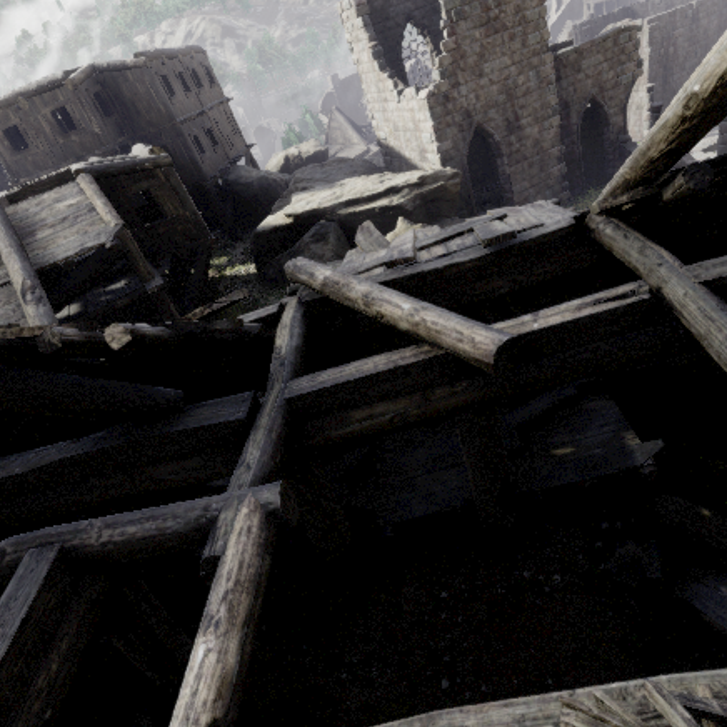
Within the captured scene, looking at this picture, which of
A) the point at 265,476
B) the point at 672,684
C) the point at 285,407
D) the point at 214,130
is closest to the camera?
the point at 672,684

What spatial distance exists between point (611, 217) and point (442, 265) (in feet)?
7.92

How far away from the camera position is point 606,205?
5905 mm

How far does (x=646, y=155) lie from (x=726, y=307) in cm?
177

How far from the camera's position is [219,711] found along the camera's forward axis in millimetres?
3369

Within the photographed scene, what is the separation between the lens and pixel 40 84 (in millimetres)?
22224

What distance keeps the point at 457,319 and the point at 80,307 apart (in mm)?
13099

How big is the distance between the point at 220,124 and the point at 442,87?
1526cm

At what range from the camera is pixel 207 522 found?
15.9 ft

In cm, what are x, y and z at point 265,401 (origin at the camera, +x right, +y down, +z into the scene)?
(-110, 42, 619)

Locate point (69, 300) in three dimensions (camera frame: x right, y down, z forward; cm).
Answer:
(-767, -166, 1444)

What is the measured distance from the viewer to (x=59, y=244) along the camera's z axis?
14.2 m

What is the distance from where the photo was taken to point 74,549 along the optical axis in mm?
5138

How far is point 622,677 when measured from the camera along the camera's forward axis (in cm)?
590

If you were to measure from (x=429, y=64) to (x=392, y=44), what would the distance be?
42379 millimetres

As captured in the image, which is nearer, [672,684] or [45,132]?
[672,684]

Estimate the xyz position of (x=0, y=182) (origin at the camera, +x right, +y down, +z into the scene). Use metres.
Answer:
(-17.17, -8.65, 26.37)

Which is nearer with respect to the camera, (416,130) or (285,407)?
(285,407)

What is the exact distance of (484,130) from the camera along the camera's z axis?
21649mm

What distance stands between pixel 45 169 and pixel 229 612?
25.7m

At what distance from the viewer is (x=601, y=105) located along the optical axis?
2447cm

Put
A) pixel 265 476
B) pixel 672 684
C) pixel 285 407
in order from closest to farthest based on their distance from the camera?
pixel 672 684 < pixel 265 476 < pixel 285 407

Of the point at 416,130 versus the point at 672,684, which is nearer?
the point at 672,684
